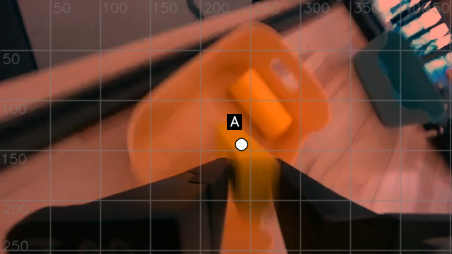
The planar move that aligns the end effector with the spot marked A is 0cm left and 1cm up.
